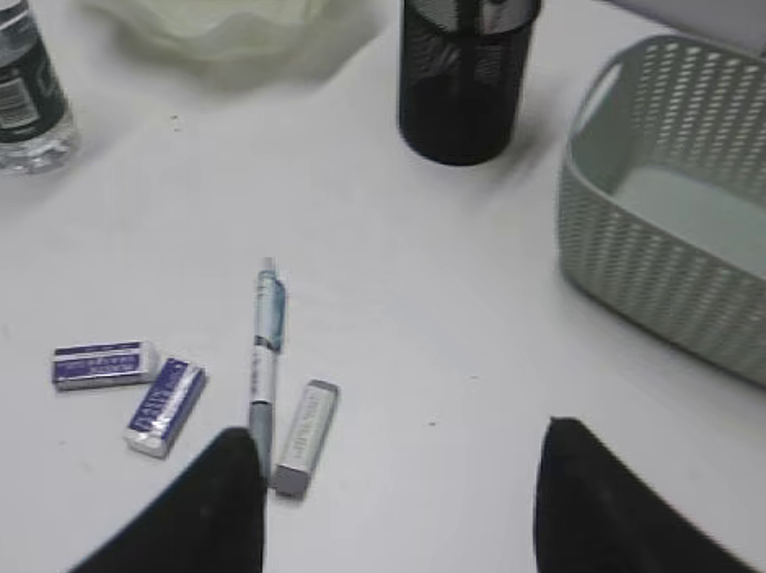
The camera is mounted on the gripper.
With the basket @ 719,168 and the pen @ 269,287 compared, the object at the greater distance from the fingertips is the basket.
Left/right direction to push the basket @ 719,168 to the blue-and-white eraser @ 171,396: left.
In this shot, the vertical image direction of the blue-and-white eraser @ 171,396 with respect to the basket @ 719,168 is down.
